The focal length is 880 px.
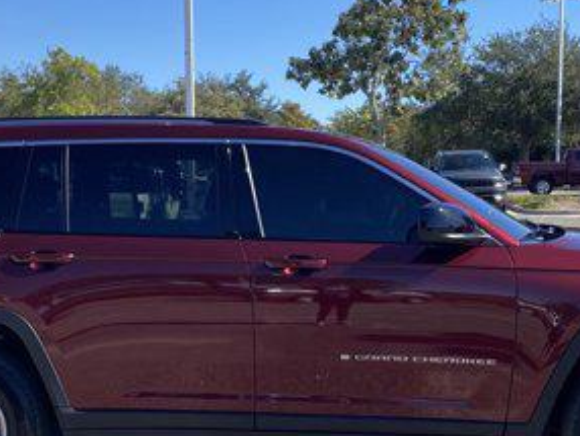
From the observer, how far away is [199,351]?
403 cm

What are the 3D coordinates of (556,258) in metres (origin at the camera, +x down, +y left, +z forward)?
(0.19, -1.21, 4.03)

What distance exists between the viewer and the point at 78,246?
13.5 feet

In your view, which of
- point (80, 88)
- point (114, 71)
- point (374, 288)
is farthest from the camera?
point (114, 71)

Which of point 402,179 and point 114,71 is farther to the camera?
point 114,71

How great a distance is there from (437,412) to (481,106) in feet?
145

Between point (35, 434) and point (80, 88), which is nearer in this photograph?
point (35, 434)

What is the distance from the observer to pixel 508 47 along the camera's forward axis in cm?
4619

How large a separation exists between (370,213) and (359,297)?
1.37 feet

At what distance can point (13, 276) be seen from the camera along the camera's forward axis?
4.09 meters

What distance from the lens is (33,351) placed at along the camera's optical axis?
161 inches

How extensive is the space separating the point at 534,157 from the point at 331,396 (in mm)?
46989

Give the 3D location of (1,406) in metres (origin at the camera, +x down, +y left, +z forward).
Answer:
(0.90, 1.37, 4.10)

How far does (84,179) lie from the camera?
4244mm

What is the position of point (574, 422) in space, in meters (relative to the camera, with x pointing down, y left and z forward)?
(0.93, -1.30, 4.00)

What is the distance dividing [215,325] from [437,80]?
2649 centimetres

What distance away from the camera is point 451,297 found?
3.96m

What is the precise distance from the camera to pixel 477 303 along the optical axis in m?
3.95

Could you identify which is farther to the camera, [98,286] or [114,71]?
[114,71]

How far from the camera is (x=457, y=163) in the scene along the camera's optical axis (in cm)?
2463

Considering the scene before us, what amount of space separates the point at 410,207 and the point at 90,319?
1.59m

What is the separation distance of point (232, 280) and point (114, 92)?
41.4m

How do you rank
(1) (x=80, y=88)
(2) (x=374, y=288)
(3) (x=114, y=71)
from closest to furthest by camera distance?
1. (2) (x=374, y=288)
2. (1) (x=80, y=88)
3. (3) (x=114, y=71)
